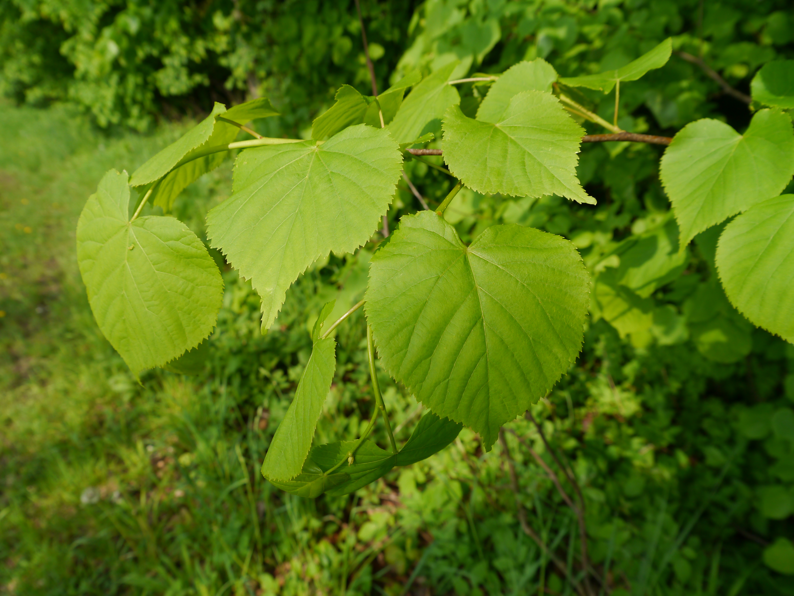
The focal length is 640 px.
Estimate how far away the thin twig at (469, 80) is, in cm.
42.0
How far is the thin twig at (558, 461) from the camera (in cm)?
97.5
